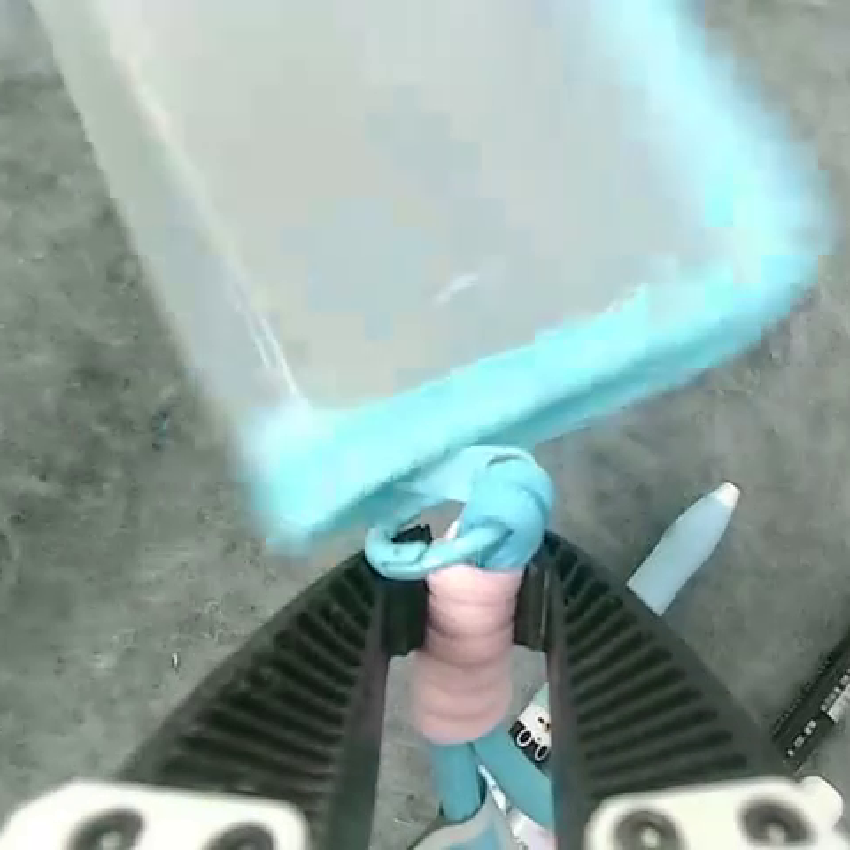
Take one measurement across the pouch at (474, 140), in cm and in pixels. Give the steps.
Actual span ≈ 15.3 cm
Endpoints: (149, 283), (708, 38)
Span in pixels = √((708 - 149)² + (283 - 38)²) = 610 px
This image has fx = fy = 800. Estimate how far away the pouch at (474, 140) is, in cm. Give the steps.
Depth = focal length · actual span / span in pixels = 800 · 15.3 / 610 = 20.1 cm
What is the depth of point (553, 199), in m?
0.200
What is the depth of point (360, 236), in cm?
18.8
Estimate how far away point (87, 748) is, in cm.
17.5
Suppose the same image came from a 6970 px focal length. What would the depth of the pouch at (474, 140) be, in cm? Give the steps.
Depth = focal length · actual span / span in pixels = 6970 · 15.3 / 610 = 174.8 cm
